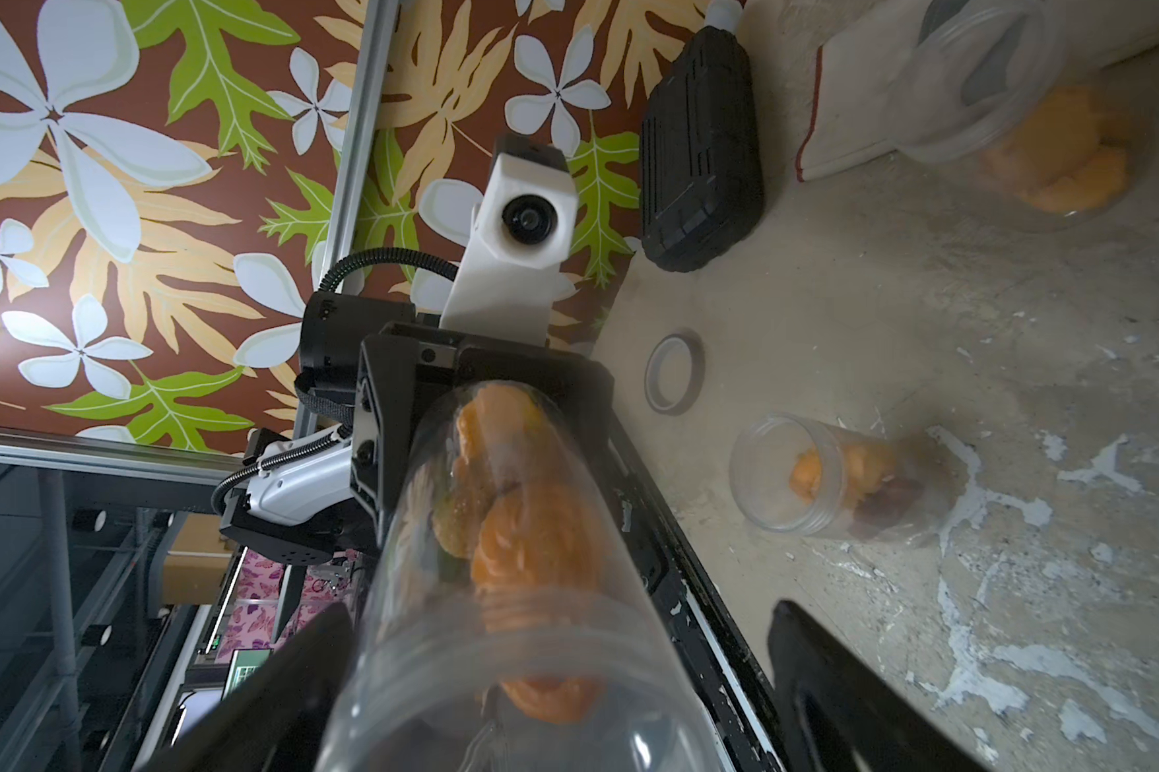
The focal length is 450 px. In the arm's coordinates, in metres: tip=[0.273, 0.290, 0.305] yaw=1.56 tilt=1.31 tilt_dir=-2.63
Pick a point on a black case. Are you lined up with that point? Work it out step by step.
Black case: at (701, 185)
Where the gripper would land if it went straight down: (559, 627)
Gap right in the picture: about -0.101 m (measured parallel to the ground, though from here the point appears right of the landing spot)
Gap up in the picture: about 0.381 m
Picture right, in the arm's axes = (cos(yaw), sin(yaw)) = (cos(1.56), sin(1.56)) = (0.011, 1.000)
Picture up, in the arm's axes = (-sin(yaw), cos(yaw)) = (-1.000, 0.011)
Move = gap right * picture right + gap up * picture up = -0.101 * (0.011, 1.000) + 0.381 * (-1.000, 0.011) = (-0.382, -0.097) m
New position = tip + move = (0.273, 0.290) + (-0.382, -0.097) = (-0.109, 0.193) m
Length of the move = sqrt((-0.382)^2 + (-0.097)^2) = 0.394 m
Lined up (within 0.02 m)? 0.394 >= 0.02, so no
